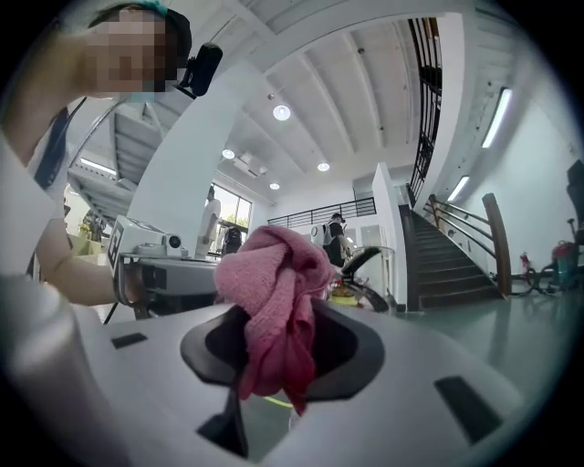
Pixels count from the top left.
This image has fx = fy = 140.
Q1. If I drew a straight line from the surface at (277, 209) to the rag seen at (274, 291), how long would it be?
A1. 734 cm.

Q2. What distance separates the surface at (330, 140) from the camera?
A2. 451 cm.

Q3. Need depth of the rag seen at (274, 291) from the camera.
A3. 8 cm.

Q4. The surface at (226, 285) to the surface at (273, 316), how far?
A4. 3 cm.

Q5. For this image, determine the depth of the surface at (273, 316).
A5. 7 cm.

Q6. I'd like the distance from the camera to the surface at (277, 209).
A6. 729 cm.

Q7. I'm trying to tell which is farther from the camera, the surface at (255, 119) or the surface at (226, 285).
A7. The surface at (255, 119).

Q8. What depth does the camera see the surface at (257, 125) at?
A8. 398 cm.

